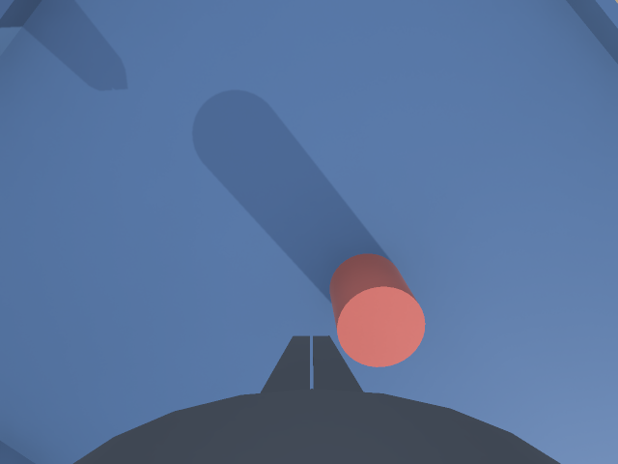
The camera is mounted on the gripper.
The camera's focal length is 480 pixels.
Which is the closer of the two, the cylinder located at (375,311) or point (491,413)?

the cylinder located at (375,311)

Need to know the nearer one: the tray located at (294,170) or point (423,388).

the tray located at (294,170)

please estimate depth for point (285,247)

around 17.5 centimeters

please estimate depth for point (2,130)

around 16.1 centimeters

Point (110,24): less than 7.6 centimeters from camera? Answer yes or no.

no

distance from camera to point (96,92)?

around 15.9 centimeters

